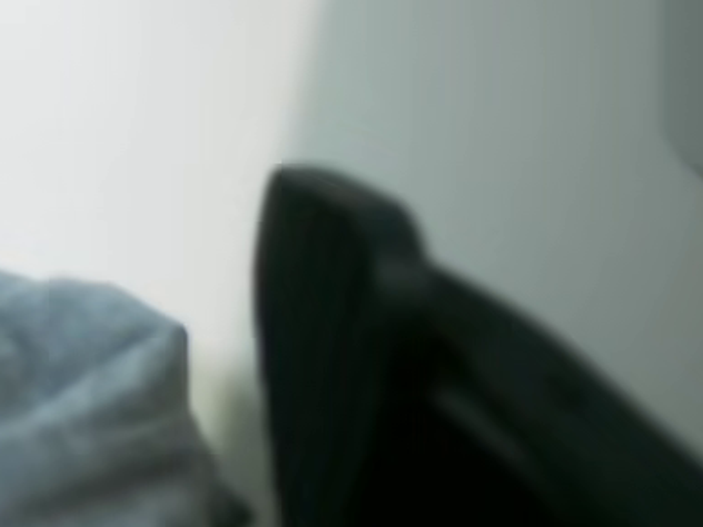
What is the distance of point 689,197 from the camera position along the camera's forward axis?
35.0cm

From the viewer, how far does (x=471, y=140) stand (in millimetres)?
348

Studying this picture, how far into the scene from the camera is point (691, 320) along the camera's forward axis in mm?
326

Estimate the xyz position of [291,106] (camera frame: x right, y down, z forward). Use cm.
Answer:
(-2.2, -5.3, 34.5)

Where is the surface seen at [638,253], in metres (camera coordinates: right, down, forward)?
(0.080, -0.002, 0.336)

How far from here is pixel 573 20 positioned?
38.4cm

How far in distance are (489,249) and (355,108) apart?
2.58 inches

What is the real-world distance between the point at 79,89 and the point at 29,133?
2.5 centimetres

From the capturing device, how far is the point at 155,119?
0.334 m

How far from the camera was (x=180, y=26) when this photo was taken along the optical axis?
357 mm

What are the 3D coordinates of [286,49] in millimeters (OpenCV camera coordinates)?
(-24, -74, 357)

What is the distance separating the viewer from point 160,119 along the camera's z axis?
334mm

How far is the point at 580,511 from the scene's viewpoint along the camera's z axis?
0.229 feet

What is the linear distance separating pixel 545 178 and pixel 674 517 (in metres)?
0.282

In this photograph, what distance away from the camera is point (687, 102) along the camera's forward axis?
0.368 meters
